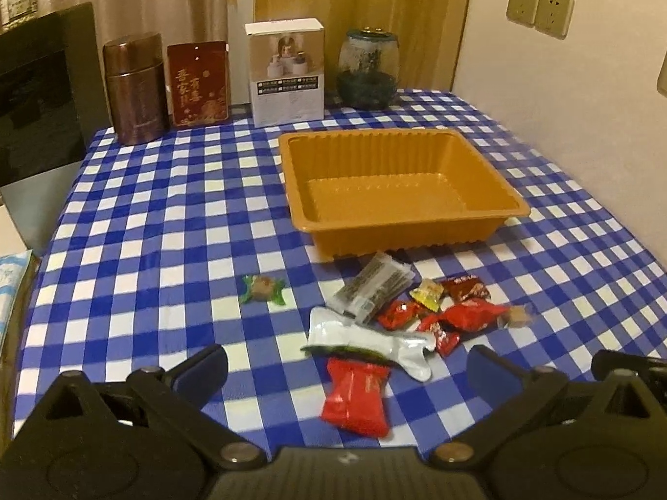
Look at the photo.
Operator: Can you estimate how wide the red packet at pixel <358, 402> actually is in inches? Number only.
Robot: 1.7
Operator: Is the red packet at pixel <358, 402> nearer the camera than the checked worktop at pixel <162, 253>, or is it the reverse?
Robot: red packet
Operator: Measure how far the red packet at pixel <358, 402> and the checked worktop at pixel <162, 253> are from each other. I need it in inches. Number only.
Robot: 10.9
